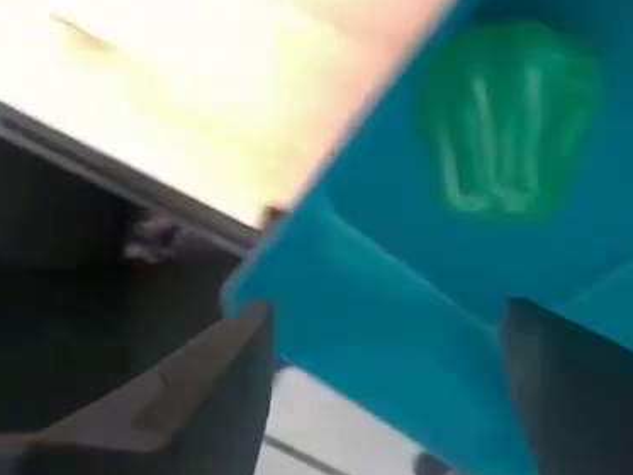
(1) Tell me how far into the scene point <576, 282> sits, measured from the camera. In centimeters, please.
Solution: About 22 centimeters.
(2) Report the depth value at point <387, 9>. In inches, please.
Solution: About 7 inches.
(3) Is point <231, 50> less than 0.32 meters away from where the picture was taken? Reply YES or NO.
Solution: YES.
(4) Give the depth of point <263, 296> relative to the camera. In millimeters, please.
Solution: About 191 millimeters.
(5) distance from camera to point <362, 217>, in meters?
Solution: About 0.23 meters.
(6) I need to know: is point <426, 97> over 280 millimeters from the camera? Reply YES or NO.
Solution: NO.
